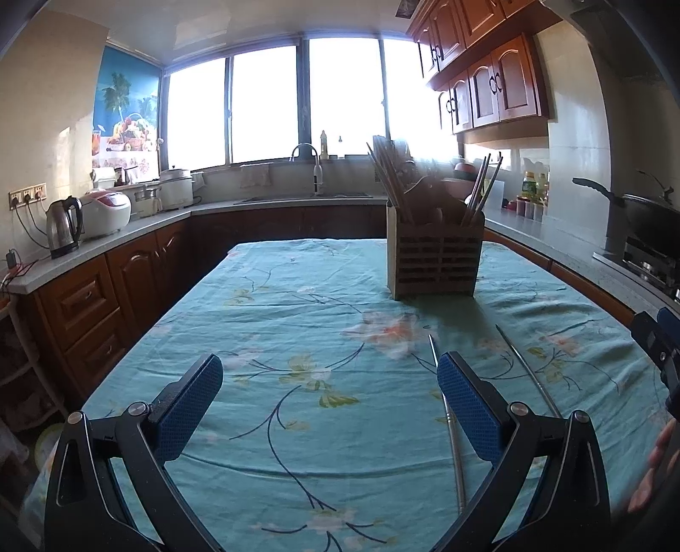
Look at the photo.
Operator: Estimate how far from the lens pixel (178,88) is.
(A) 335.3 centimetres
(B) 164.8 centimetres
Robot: B
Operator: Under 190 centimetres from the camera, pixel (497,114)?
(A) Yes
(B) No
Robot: A
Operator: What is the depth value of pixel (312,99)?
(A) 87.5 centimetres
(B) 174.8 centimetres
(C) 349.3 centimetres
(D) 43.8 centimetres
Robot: B
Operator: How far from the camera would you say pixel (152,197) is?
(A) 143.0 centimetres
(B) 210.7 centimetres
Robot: A
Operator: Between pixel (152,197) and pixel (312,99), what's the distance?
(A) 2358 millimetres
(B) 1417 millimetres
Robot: B
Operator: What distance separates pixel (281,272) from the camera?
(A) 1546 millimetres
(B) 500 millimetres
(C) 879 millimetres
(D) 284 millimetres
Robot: B
